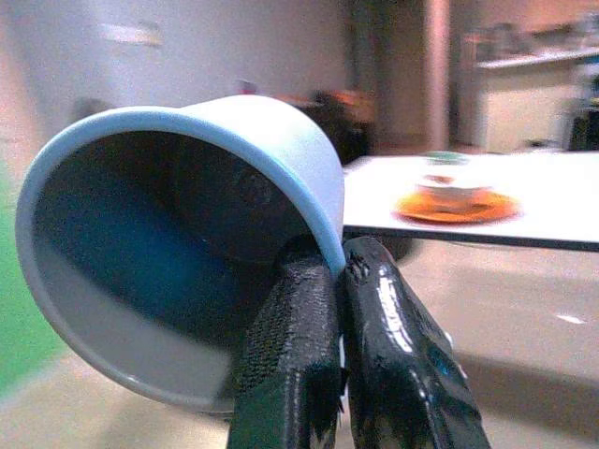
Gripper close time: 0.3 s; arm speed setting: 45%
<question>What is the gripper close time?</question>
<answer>0.3 s</answer>
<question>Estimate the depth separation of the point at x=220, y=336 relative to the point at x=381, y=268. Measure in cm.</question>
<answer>4.9</answer>
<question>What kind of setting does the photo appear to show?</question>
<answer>An indoor room with a white table</answer>
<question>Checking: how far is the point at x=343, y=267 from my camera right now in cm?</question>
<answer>8.1</answer>
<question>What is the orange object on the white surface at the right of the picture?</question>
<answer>It looks like an orange plate or saucer.</answer>
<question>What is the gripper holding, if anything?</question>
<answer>It is holding a pale blue cup by its rim.</answer>
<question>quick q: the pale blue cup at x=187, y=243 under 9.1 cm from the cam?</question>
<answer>nope</answer>
